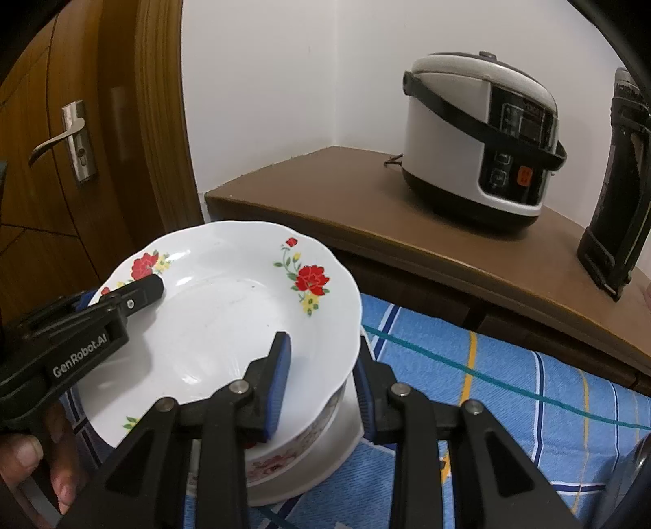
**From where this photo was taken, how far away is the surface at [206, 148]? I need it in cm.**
It's 28.6 cm away.

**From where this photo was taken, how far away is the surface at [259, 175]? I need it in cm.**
It's 37.5 cm away.

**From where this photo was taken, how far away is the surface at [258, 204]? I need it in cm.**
It's 28.4 cm away.

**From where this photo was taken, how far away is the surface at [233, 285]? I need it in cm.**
It's 17.0 cm away.

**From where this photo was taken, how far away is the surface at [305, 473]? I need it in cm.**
It's 10.5 cm away.

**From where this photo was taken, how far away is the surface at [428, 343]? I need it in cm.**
It's 18.4 cm away.

